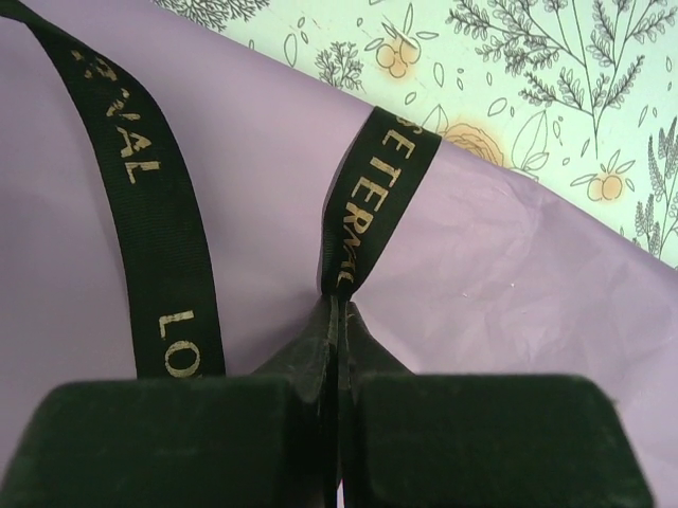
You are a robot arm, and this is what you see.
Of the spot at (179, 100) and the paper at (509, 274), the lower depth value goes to the spot at (179, 100).
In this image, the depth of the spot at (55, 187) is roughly 13.1 centimetres.
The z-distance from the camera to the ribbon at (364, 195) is 14.5 centimetres.
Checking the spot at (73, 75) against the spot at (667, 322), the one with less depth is the spot at (73, 75).
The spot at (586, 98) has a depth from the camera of 17.3 centimetres.
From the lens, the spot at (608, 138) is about 17.7 centimetres away.
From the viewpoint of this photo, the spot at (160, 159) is 13.1 centimetres away.
